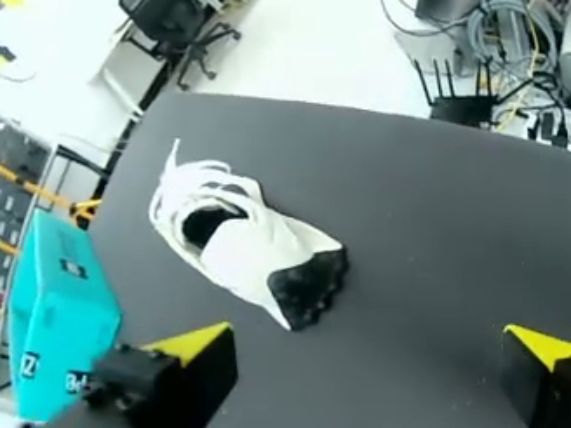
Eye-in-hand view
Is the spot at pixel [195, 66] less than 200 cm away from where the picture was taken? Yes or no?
No.
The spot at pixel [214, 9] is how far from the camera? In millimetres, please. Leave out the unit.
3220
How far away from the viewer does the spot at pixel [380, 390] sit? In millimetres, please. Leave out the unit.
255
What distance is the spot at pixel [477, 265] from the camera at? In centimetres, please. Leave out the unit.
24.2
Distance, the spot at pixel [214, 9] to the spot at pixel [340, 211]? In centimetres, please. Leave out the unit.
360.0
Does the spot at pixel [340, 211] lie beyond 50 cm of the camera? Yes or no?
No.
